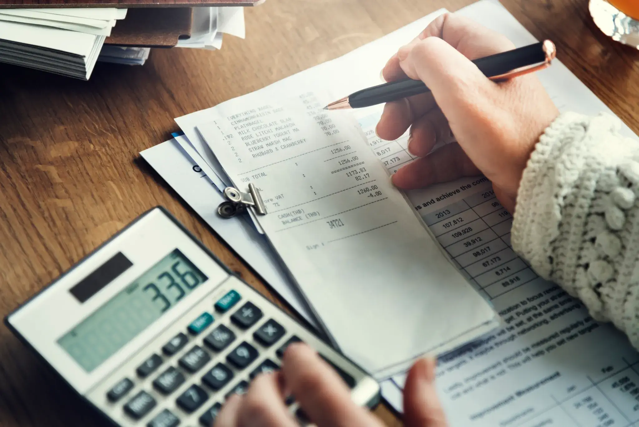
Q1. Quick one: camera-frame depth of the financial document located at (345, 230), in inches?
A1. 17

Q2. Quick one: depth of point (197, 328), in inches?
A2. 15

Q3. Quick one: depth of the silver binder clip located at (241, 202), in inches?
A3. 17

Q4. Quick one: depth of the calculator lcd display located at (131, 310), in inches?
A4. 15

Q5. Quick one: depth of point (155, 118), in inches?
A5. 19

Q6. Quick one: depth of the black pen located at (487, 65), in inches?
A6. 17

